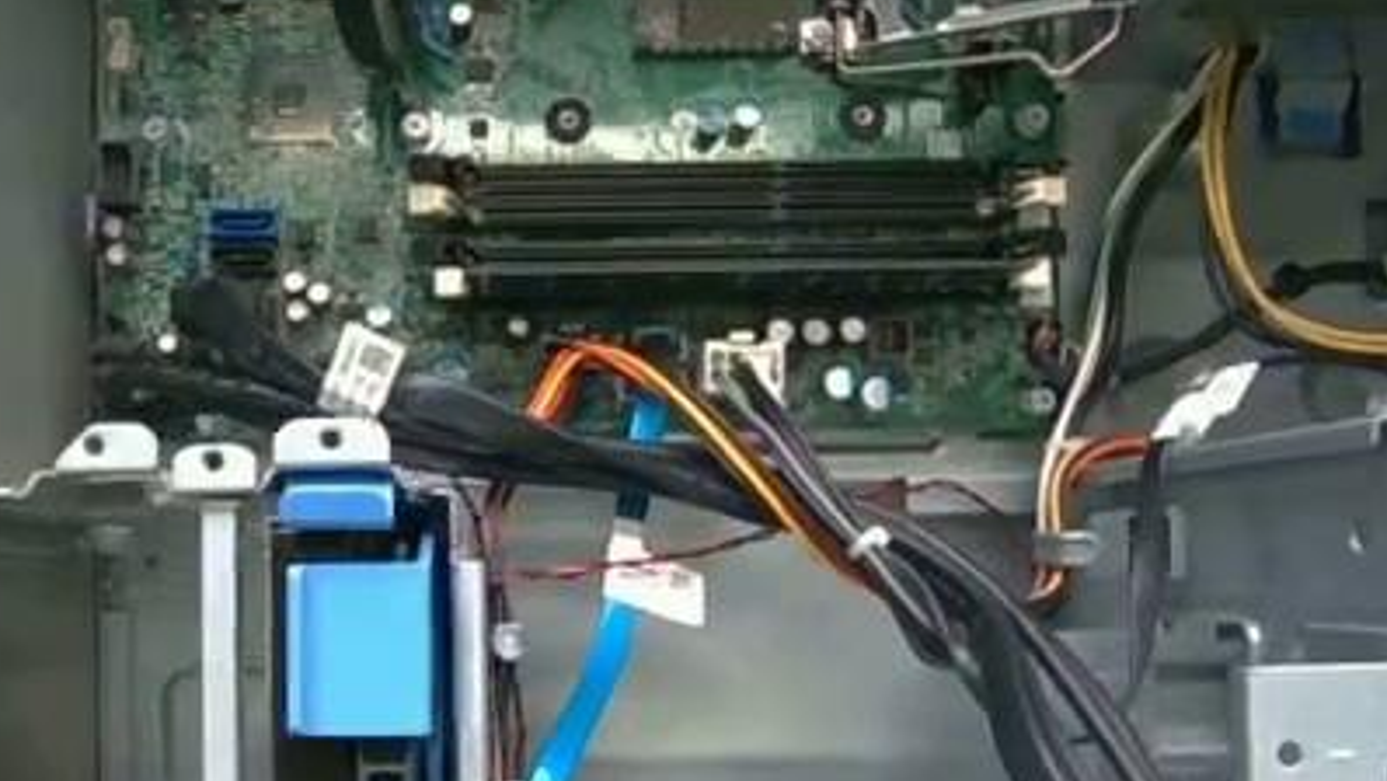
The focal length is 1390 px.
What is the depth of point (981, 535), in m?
0.35
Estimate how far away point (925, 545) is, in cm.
29.4
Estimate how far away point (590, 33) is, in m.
0.35
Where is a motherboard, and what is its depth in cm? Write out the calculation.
Position in the image: (646, 12)
Endpoints: (101, 47), (1066, 62)
Span in the image = √((1066 − 101)² + (62 − 47)²) = 965 px
Real span ≈ 24.0 cm
Depth = focal length × real span ÷ span in the image = 1390 × 24.0 ÷ 965 = 34.6 cm
